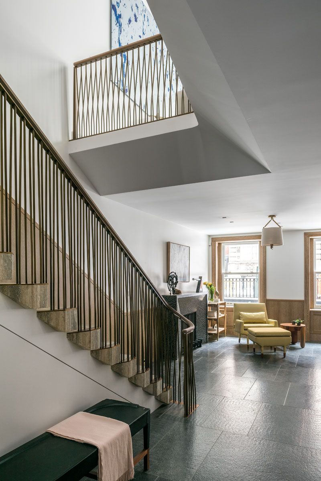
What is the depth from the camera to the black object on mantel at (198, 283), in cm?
797.7
